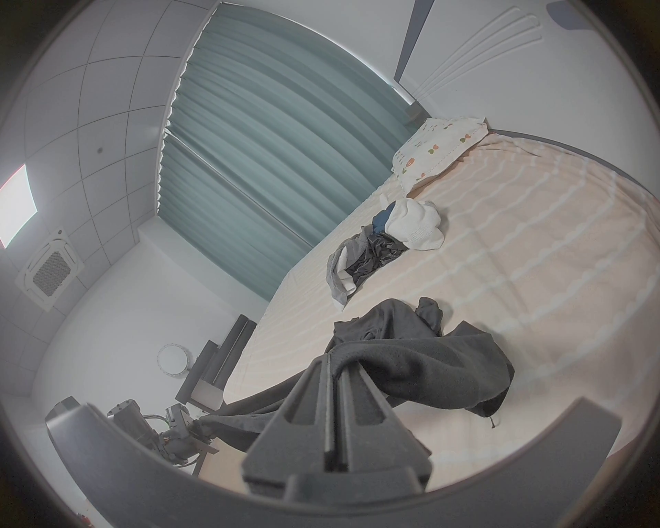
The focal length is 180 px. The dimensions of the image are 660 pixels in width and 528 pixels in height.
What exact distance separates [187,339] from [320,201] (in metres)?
2.867

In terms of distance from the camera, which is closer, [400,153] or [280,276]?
[400,153]

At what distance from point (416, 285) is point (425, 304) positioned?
93mm

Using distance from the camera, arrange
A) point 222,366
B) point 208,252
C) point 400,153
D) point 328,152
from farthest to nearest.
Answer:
point 208,252
point 222,366
point 328,152
point 400,153

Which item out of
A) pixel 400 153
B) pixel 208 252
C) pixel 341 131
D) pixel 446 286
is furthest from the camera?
pixel 208 252

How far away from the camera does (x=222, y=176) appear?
176.6 centimetres

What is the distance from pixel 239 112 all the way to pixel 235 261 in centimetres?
209.4

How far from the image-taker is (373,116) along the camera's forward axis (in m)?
1.183

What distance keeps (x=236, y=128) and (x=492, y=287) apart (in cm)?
217.7

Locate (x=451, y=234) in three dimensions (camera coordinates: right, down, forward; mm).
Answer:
(296, -72, 378)

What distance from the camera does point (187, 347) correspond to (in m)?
2.177

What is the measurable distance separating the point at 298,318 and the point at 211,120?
2162mm

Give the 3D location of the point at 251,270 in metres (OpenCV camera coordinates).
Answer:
(-1.268, 0.107, 2.747)

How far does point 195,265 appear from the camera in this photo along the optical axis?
2.593 meters

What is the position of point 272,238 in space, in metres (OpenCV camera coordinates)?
(-0.730, -0.333, 2.213)

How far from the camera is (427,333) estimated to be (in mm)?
259

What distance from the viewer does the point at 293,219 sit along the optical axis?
1978 mm

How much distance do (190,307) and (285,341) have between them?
2722 millimetres

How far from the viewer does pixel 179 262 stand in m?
2.422

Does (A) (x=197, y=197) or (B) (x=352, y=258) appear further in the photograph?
(A) (x=197, y=197)

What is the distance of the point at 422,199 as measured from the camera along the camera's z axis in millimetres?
572

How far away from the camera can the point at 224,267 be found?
2832mm
